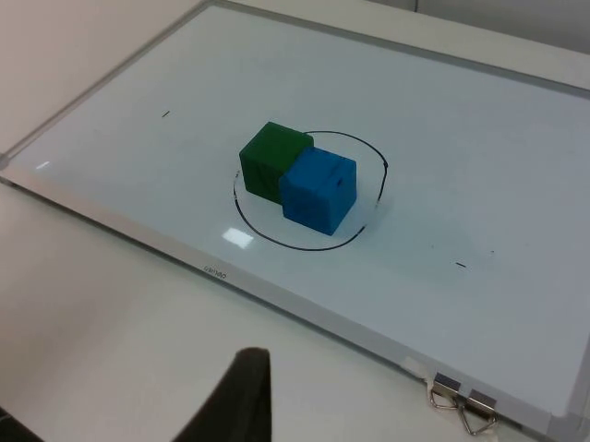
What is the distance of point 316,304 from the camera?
449 mm

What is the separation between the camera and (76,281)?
486 mm

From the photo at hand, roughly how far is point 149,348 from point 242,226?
0.449ft

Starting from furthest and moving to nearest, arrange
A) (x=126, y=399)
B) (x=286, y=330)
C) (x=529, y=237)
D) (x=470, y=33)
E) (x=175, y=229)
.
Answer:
(x=470, y=33)
(x=175, y=229)
(x=529, y=237)
(x=286, y=330)
(x=126, y=399)

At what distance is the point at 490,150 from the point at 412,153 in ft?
0.24

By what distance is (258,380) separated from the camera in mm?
99

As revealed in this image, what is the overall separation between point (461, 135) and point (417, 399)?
0.944ft

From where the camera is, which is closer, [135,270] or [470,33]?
[135,270]

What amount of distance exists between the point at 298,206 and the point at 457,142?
0.617ft

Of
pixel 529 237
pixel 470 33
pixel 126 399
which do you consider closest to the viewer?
pixel 126 399

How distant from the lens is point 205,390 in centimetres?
40.9

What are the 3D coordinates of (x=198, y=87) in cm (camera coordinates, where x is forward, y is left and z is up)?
(66.4, 11.3, 15.6)

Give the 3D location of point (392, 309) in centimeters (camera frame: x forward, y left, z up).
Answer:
(44.1, -7.7, -7.0)

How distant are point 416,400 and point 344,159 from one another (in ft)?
0.68

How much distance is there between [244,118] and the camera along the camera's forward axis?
61.8cm

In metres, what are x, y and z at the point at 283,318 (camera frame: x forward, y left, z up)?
(0.447, 0.009, -0.078)

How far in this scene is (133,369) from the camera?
0.42m

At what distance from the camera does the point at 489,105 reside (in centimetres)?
60.0

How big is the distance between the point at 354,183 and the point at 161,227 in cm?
18.1

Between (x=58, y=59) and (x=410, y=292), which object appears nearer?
(x=410, y=292)

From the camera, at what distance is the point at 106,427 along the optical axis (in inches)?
15.59

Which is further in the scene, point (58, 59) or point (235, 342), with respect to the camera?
point (58, 59)

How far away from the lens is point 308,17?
0.76 metres
